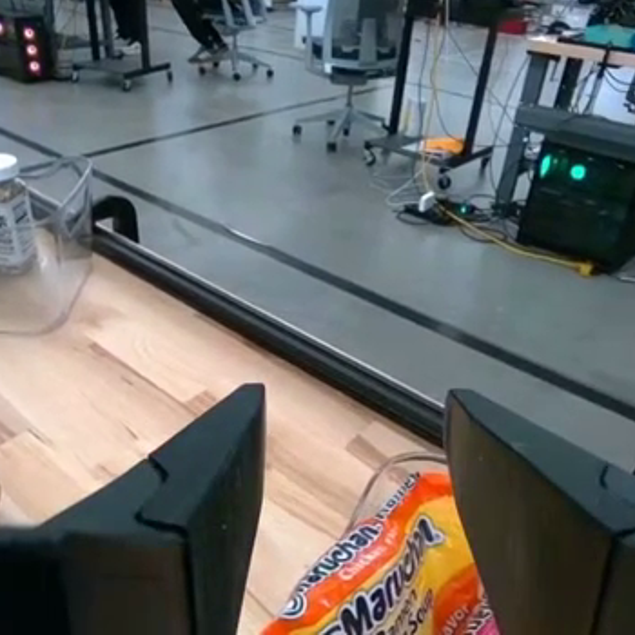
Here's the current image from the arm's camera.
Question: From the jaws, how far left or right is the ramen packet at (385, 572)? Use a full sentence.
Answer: To be in line with the ramen packet at (385, 572), the fingertips should slide 2.2 cm right.

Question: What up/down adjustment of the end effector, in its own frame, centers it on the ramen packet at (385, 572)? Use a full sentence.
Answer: In the wrist camera image, the vertical offset of the ramen packet at (385, 572) from the gripper's pointing line is 12.4 cm down.

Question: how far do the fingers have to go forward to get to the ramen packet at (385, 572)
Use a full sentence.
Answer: The remaining forward travel before the fingers are even with the ramen packet at (385, 572) is 8.7 cm.

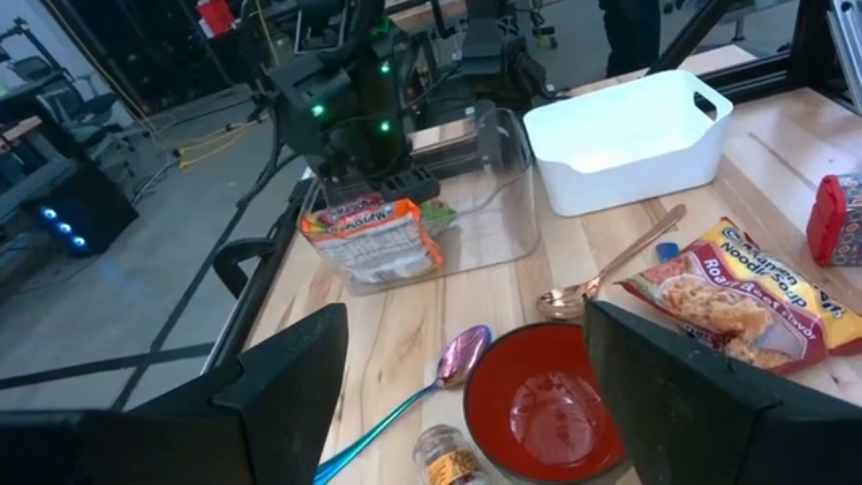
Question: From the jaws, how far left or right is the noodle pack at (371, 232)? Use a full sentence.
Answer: To be in line with the noodle pack at (371, 232), the fingertips should slide 7.7 cm left.

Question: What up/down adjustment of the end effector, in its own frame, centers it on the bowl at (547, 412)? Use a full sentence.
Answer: In the wrist camera image, the vertical offset of the bowl at (547, 412) from the gripper's pointing line is 15.8 cm down.

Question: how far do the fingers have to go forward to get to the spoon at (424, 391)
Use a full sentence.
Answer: The remaining forward travel before the fingers are even with the spoon at (424, 391) is 22.1 cm.

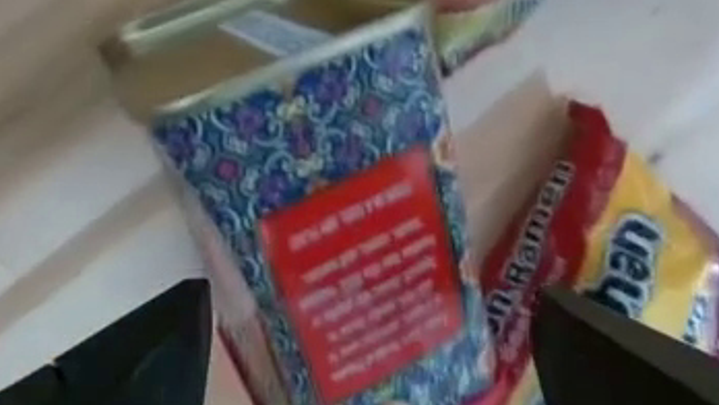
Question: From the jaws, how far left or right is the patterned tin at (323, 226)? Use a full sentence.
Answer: To be in line with the patterned tin at (323, 226), the fingertips should slide 0.9 cm left.

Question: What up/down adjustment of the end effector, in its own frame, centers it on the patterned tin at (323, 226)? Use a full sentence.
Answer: In the wrist camera image, the vertical offset of the patterned tin at (323, 226) from the gripper's pointing line is 1.7 cm up.

